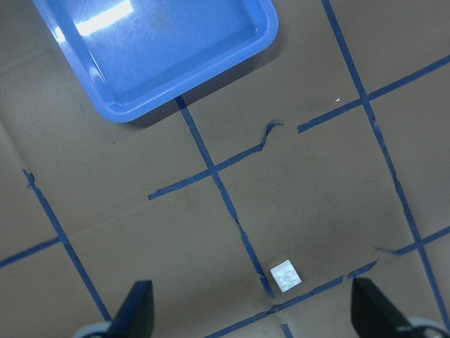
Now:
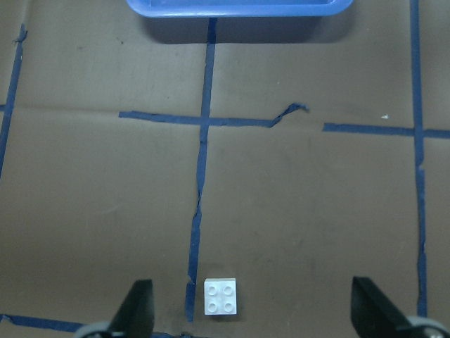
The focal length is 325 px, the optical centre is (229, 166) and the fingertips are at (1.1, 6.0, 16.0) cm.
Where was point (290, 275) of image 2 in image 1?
[321, 238]
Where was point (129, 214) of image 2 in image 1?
[197, 259]
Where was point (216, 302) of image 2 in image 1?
[286, 282]
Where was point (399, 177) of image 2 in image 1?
[364, 139]
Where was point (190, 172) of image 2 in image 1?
[223, 210]
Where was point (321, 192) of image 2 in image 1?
[317, 176]
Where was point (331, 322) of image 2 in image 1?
[358, 251]
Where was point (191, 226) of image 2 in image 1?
[243, 244]
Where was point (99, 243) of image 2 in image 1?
[189, 287]
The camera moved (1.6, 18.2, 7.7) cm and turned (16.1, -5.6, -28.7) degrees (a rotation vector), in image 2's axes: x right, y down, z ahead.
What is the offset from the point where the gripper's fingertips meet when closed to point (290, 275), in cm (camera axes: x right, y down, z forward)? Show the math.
Same point in image 1: (321, 238)
Lens distortion: small
With the camera's turn undone = (321, 238) rotated by (-16.1, 5.6, 28.7) degrees = (291, 395)
Parallax in y = 395 - 275 = 120 px
Pixels from centre = 395 - 166 = 229 px
Depth = (focal length * move down - pixels from centre * move ahead) / parallax = (325 * 18.2 - 229 * 7.7) / 120 = (5915 - 1763.3) / 120 = 4151.7 / 120 = 34.6 cm
Right of the camera = (x - centre x) * depth / focal length = (290 - 229) * 34.6 / 325 = 6.5 cm
Down from the camera = (y - centre y) * depth / focal length = (275 - 166) * 34.6 / 325 = 11.6 cm
Offset = (right, down, depth) - fingertips = (6.5, 11.6, 34.6) - (1.1, 6.0, 16.0) = (5.4, 5.6, 18.6) cm
If I closed now, would that point be between the fingertips? no
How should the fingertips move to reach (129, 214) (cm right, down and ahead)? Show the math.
Same point in image 1: (197, 259)
Lens distortion: small
With the camera's turn undone = (197, 259) rotated by (-16.1, 5.6, 28.7) degrees = (157, 340)
Parallax in y = 340 - 214 = 126 px
Pixels from centre = 340 - 166 = 174 px
Depth = (focal length * move down - pixels from centre * move ahead) / parallax = (325 * 18.2 - 174 * 7.7) / 126 = (5915 - 1339.8) / 126 = 4575.2 / 126 = 36.3 cm
Right of the camera = (x - centre x) * depth / focal length = (129 - 229) * 36.3 / 325 = -11.2 cm
Down from the camera = (y - centre y) * depth / focal length = (214 - 166) * 36.3 / 325 = 5.4 cm
Offset = (right, down, depth) - fingertips = (-11.2, 5.4, 36.3) - (1.1, 6.0, 16.0) = (-12.3, -0.6, 20.3) cm
If I closed now, would that point be between the fingertips? no
